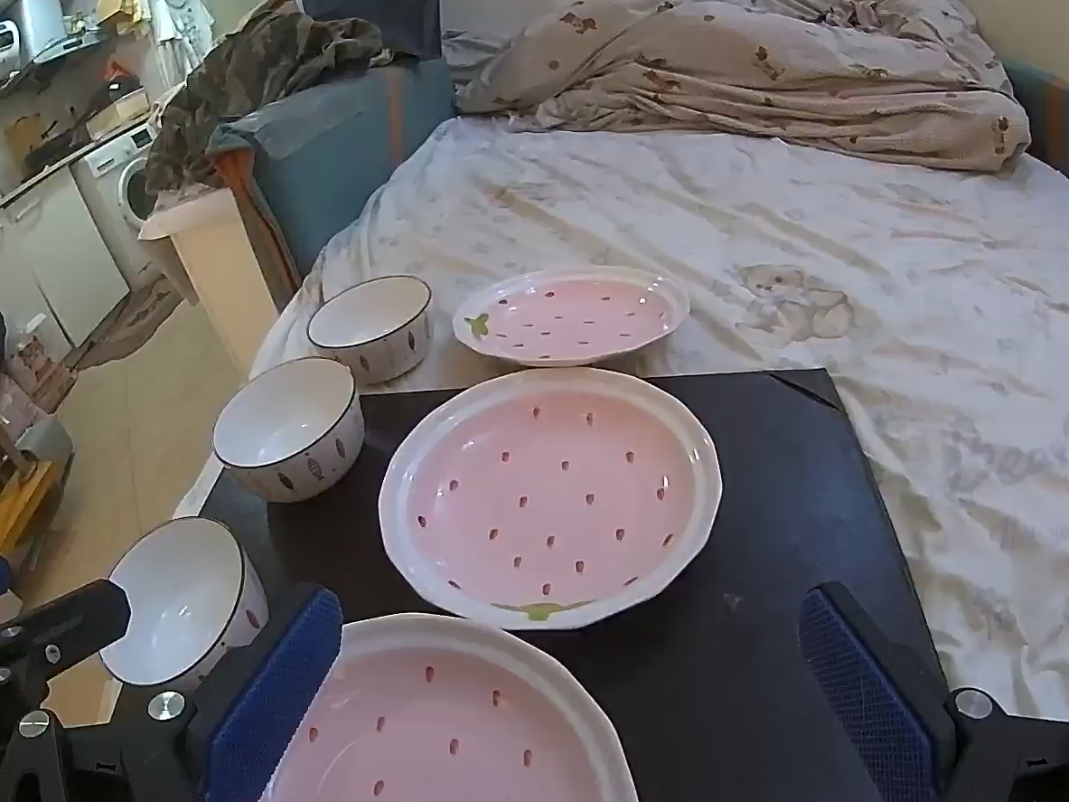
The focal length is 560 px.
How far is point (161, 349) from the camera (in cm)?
160.7
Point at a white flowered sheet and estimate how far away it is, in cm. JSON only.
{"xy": [1026, 482], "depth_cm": 27.3}
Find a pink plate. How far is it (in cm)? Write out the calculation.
Position in the image: (548, 498)
Endpoints: (379, 506), (720, 492)
Size in the image = sqrt((720 - 379)**2 + (506 - 492)**2) = 341 px
True size ~ 19.5 cm
Distance from the camera = focal length * true size / size in the image = 560 * 19.5 / 341 = 32.0 cm
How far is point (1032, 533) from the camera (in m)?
0.25
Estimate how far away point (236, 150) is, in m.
0.49
